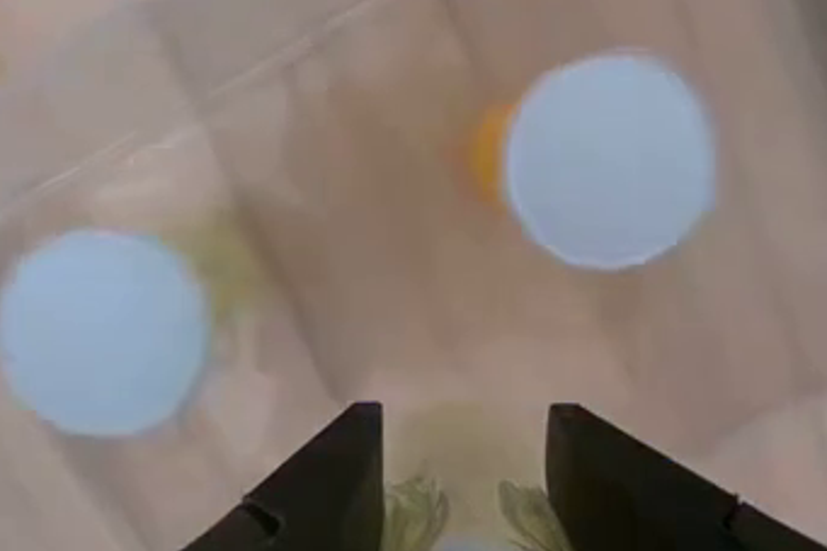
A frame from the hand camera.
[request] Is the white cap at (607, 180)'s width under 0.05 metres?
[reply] yes
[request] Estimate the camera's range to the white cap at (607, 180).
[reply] 9.0 centimetres
